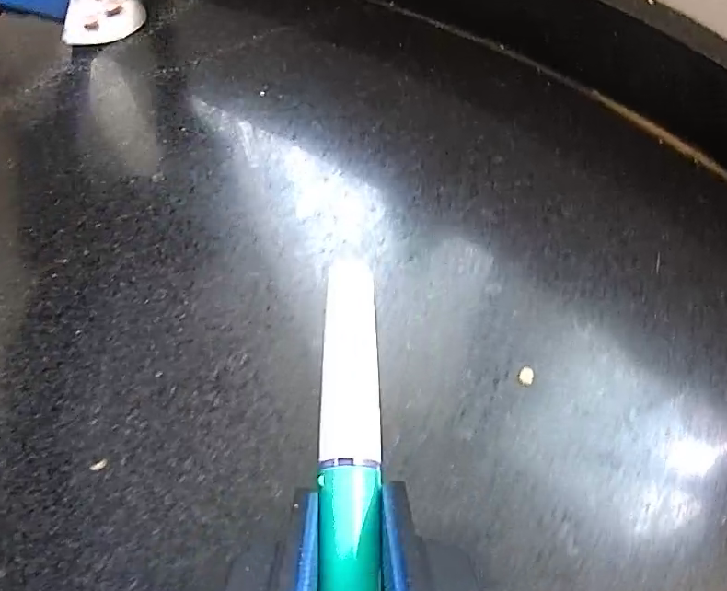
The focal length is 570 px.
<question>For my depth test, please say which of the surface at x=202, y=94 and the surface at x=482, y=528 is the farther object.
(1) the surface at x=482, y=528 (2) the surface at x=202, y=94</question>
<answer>(2) the surface at x=202, y=94</answer>
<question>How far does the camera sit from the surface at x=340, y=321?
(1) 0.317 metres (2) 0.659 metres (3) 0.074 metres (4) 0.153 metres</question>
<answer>(4) 0.153 metres</answer>
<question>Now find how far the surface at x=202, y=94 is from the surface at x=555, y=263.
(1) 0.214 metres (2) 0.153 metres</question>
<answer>(2) 0.153 metres</answer>
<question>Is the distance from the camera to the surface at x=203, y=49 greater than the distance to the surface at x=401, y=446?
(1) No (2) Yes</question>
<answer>(2) Yes</answer>
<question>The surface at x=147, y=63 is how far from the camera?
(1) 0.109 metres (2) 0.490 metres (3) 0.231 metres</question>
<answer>(3) 0.231 metres</answer>
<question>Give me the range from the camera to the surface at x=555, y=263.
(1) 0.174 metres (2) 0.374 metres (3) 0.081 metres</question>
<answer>(1) 0.174 metres</answer>
